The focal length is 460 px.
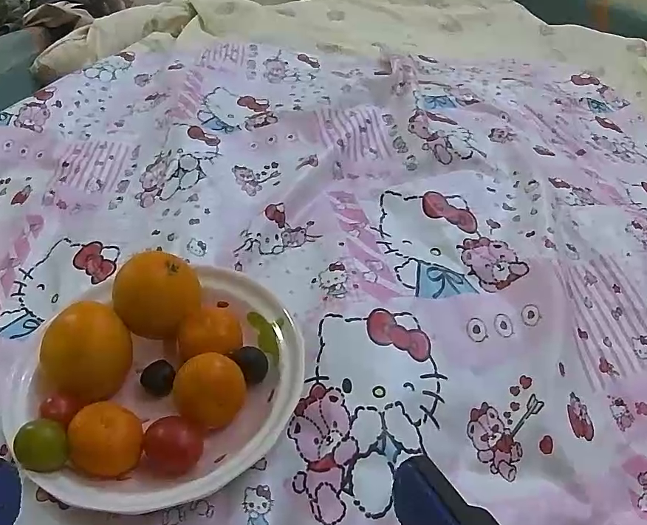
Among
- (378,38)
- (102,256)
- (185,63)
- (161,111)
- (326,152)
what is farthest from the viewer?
(378,38)

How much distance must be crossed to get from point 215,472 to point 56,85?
23.85 inches

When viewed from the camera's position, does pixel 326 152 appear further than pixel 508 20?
No

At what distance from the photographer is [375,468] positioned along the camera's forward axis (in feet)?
0.722

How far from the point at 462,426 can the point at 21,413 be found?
0.275 metres

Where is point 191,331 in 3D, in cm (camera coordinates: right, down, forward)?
(-8.0, 4.2, 26.8)

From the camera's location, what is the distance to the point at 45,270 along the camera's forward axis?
1.170 ft

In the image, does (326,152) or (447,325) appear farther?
(326,152)

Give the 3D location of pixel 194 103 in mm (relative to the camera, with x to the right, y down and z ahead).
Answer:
(-156, -212, 554)

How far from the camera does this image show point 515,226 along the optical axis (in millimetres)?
370

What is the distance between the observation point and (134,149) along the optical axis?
1.696ft

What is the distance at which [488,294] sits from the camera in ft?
1.051

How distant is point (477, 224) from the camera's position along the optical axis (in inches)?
15.09

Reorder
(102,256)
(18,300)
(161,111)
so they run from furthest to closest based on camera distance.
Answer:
(161,111) → (102,256) → (18,300)

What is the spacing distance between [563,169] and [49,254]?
551 millimetres

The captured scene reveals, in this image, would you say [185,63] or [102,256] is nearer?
[102,256]

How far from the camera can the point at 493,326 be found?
29.8 centimetres

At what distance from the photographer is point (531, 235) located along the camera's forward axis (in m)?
0.349

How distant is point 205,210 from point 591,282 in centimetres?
33.6

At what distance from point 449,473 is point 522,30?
1084 mm

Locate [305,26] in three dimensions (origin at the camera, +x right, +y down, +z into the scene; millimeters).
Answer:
(-10, -541, 949)

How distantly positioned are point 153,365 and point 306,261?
5.68 inches

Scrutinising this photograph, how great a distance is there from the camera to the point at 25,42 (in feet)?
2.143
